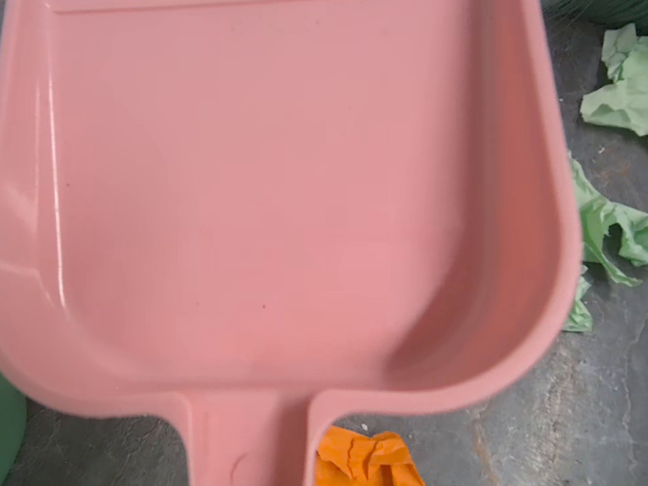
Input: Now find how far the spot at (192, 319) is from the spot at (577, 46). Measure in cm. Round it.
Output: 41 cm
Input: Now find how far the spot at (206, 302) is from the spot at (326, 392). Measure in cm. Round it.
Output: 5 cm
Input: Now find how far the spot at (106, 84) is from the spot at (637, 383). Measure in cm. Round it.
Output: 31 cm
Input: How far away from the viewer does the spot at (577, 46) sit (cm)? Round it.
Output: 41 cm
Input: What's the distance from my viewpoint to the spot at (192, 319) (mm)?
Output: 119 mm
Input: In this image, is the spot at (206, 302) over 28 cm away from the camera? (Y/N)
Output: N
